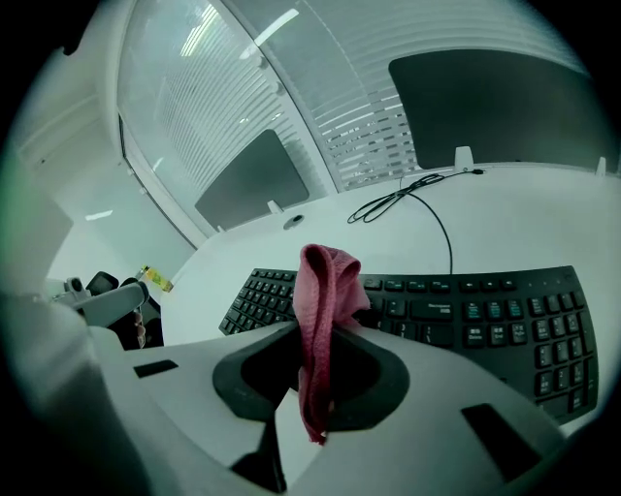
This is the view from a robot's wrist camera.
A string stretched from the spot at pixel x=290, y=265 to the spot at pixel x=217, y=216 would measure 73.4 centimeters.
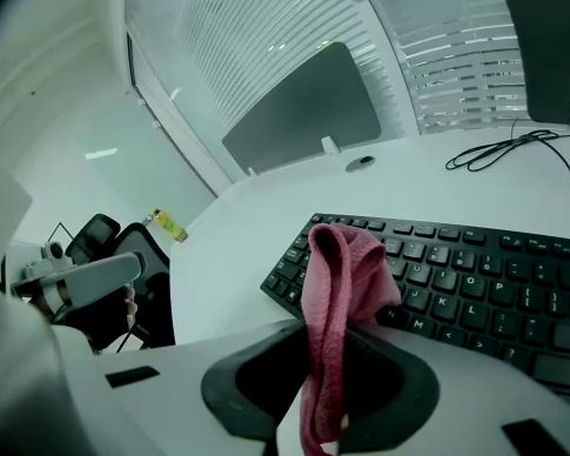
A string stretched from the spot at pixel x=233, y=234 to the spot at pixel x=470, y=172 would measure 50.1 centimeters.
